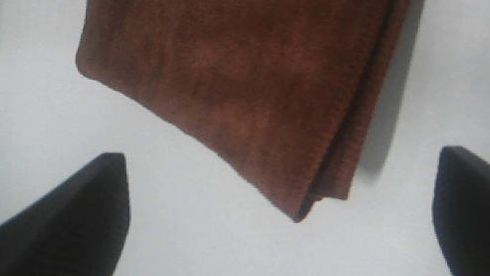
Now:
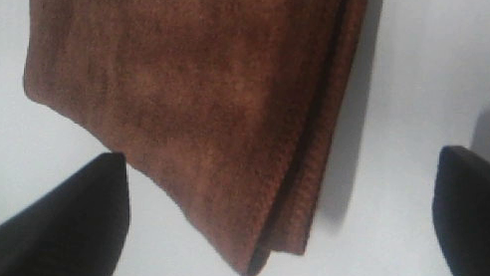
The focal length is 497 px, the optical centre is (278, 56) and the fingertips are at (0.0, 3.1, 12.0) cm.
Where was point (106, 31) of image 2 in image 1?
[167, 11]
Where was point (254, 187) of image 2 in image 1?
[309, 140]
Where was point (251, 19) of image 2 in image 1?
out of view
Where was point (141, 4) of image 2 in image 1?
out of view
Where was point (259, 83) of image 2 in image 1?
[318, 52]
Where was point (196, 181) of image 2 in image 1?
[251, 139]
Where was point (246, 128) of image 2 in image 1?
[303, 90]
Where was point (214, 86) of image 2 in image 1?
[273, 56]
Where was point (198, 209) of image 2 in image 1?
[253, 163]
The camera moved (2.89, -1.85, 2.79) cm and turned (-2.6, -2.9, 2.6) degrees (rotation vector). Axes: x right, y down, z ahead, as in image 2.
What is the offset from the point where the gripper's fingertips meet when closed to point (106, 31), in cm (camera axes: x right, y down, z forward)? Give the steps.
In image 1: (167, 11)
Lens distortion: small
Corrected for the turn = (167, 11) rotated by (2.6, 2.9, -2.6) degrees = (190, -7)
Shift in x = 190 − 106 = 84 px
Pixels from centre = 190 − 278 = -88 px
Depth = (focal length × move right − pixels from centre × move ahead) ÷ shift = (497 × 2.89 − (-88) × 2.79) ÷ 84 = (1436.33 − (-245.52)) ÷ 84 = 1681.85 ÷ 84 = 20.0 cm
Right of the camera = (x − centre x) × depth ÷ focal length = (106 − 278) × 20.0 ÷ 497 = -6.9 cm
Down from the camera = (y − centre y) × depth ÷ focal length = (31 − 56) × 20.0 ÷ 497 = -1.0 cm
From the fingertips = (right, down, depth) − fingertips = (-6.9, -1.0, 20.0) − (0.0, 3.1, 12.0) = (-6.9, -4.1, 8.0) cm
Is that point where the fingertips would close? no
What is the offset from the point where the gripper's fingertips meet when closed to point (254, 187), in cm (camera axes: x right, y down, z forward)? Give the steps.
In image 1: (309, 140)
Lens distortion: small
Corrected for the turn = (309, 140) rotated by (2.6, 2.9, -2.6) degrees = (337, 115)
Shift in x = 337 − 254 = 83 px
Pixels from centre = 337 − 278 = 59 px
Depth = (focal length × move right − pixels from centre × move ahead) ÷ shift = (497 × 2.89 − 59 × 2.79) ÷ 83 = (1436.33 − 164.61) ÷ 83 = 1271.72 ÷ 83 = 15.3 cm
Right of the camera = (x − centre x) × depth ÷ focal length = (254 − 278) × 15.3 ÷ 497 = -0.7 cm
Down from the camera = (y − centre y) × depth ÷ focal length = (187 − 56) × 15.3 ÷ 497 = 4.0 cm
From the fingertips = (right, down, depth) − fingertips = (-0.7, 4.0, 15.3) − (0.0, 3.1, 12.0) = (-0.7, 0.9, 3.3) cm
Is that point where the fingertips would close? no
